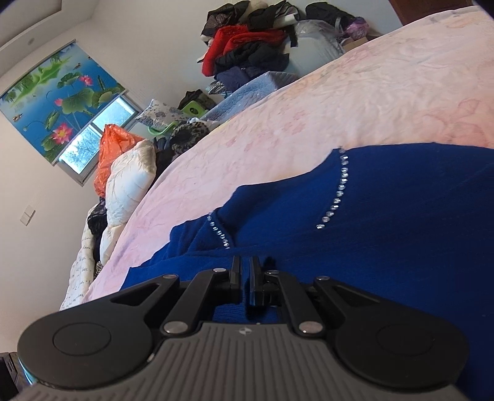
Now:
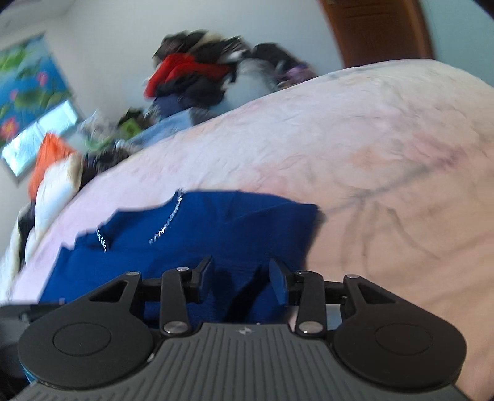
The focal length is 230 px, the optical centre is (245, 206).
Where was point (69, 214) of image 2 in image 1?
[150, 205]
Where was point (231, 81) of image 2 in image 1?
[291, 44]
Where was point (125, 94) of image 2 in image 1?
[180, 79]
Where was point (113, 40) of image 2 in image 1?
[152, 30]
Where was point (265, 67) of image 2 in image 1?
[323, 26]
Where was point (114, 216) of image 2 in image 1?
[235, 197]
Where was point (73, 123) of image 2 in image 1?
[132, 115]
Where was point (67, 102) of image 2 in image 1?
[119, 97]
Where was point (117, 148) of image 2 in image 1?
[194, 124]
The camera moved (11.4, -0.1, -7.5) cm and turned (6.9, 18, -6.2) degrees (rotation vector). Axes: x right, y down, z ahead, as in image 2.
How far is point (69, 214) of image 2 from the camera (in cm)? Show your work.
Same point in image 1: (150, 205)
Lens distortion: too large to triangulate
Depth by eye ≈ 58.7 cm
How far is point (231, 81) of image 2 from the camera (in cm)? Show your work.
Same point in image 1: (291, 44)
Lens distortion: too large to triangulate
Depth by eye ≈ 158.2 cm
